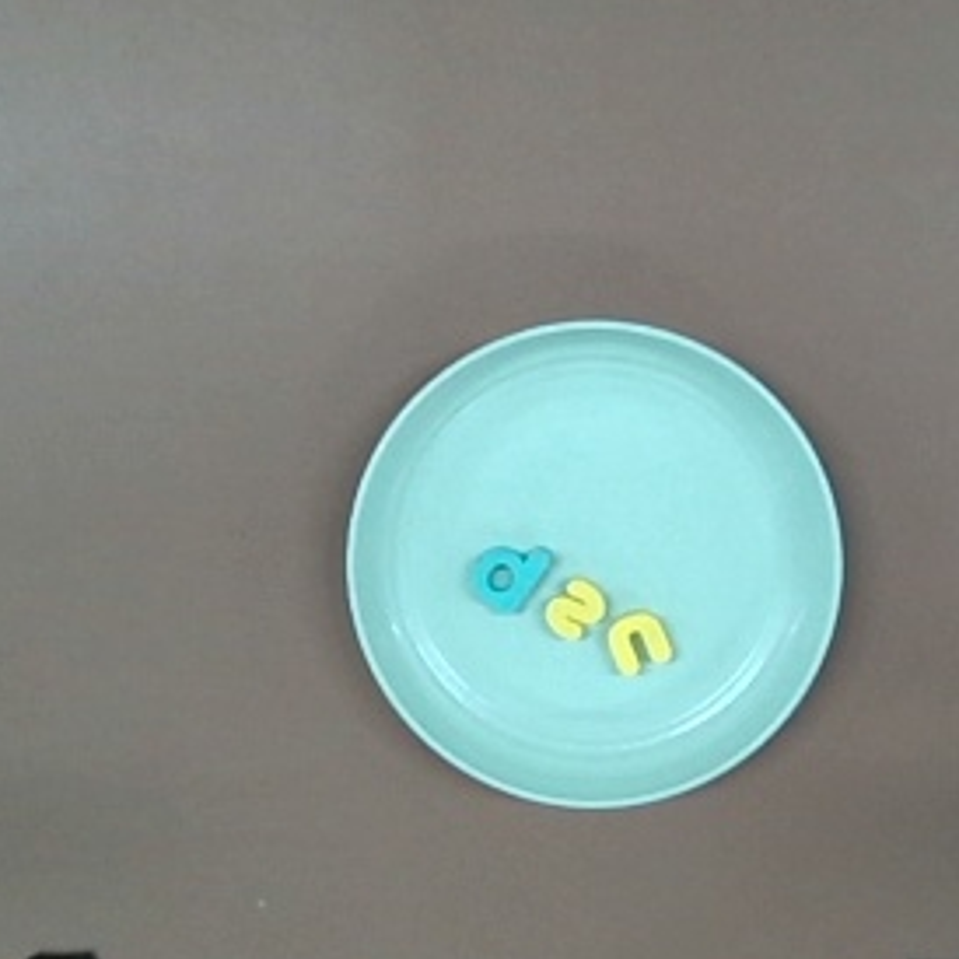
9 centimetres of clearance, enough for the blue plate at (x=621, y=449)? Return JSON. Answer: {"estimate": false}
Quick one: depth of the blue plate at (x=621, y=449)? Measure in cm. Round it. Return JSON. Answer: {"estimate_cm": 56}
